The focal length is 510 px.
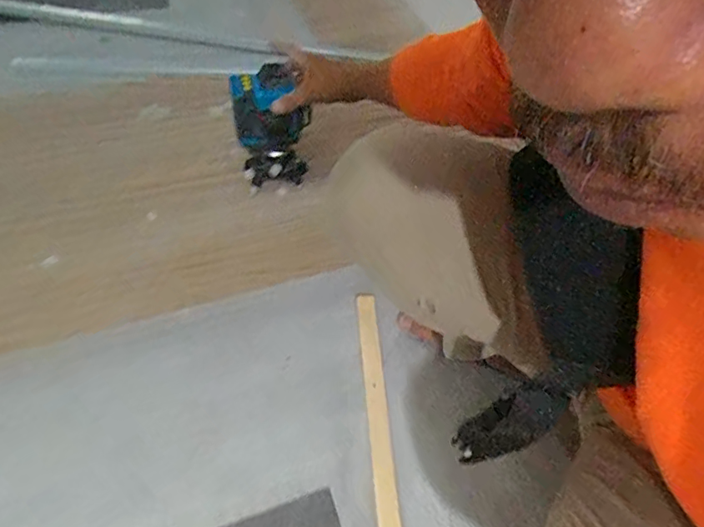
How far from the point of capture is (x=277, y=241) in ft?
2.786

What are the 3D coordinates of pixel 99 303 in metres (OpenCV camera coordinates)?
(-0.420, 0.066, 0.841)

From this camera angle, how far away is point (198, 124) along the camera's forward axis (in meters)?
0.989

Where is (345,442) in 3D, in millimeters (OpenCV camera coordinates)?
(-8, 229, 647)

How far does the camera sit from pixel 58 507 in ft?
1.888

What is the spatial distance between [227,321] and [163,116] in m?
0.502

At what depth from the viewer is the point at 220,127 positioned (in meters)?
1.046

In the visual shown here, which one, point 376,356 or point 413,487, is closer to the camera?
point 413,487

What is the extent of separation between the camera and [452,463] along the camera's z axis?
635 mm

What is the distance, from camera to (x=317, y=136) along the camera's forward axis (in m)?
0.838

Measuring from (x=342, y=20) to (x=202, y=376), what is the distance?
97.5 centimetres

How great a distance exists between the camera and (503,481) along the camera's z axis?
62.6 centimetres

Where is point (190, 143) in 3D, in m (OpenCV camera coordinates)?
(-0.309, -0.230, 0.967)

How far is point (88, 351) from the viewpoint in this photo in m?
0.679

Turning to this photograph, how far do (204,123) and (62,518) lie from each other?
2.349 ft

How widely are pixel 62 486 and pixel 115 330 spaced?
202mm

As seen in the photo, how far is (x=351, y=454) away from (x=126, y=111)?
2.277ft

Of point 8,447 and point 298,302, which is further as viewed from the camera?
point 298,302

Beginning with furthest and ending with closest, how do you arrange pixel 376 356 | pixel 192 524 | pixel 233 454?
1. pixel 376 356
2. pixel 233 454
3. pixel 192 524

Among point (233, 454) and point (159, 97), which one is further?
point (159, 97)

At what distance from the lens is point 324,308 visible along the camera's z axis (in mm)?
771

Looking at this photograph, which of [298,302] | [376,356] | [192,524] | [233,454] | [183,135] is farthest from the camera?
[183,135]

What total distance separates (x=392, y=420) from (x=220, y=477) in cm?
22.0
